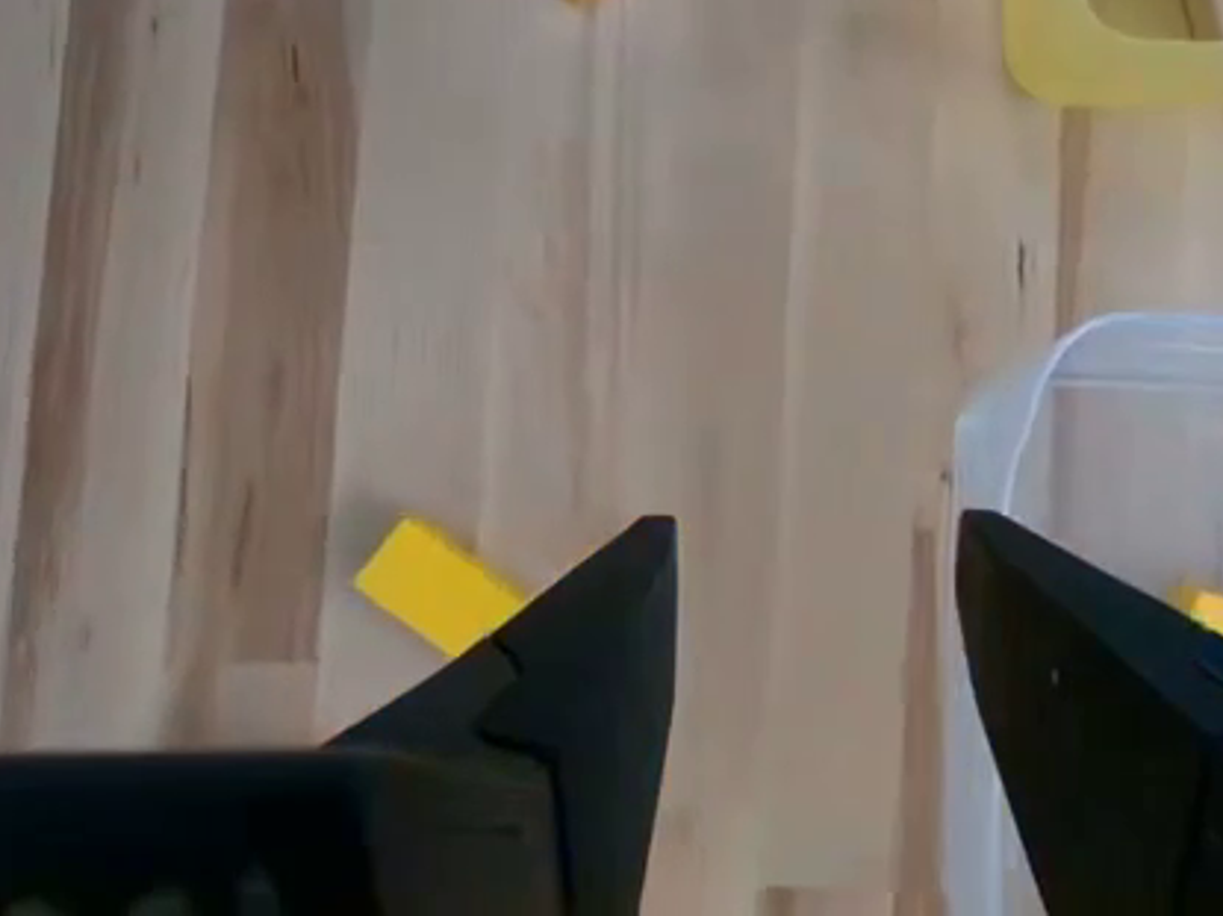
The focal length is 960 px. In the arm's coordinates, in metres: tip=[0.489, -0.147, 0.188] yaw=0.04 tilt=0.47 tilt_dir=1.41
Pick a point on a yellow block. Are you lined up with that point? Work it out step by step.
Yellow block: at (428, 581)
Where the gripper would land: (706, 512)
Error right in the image ≈ -0.080 m
Error up in the image ≈ -0.020 m
Image right, in the arm's axes = (cos(yaw), sin(yaw)) = (cos(0.04), sin(0.04)) = (0.999, 0.040)
Image up, in the arm's axes = (-sin(yaw), cos(yaw)) = (-0.040, 0.999)
Move = error right * image right + error up * image up = -0.080 * (0.999, 0.040) + (-0.020) * (-0.040, 0.999) = (-0.079, -0.023) m
New position = tip + move = (0.489, -0.147) + (-0.079, -0.023) = (0.410, -0.170) m
Distance to move = sqrt((-0.079)^2 + (-0.023)^2) = 0.082 m
Lined up (within 0.02 m)? 0.082 >= 0.02, so no
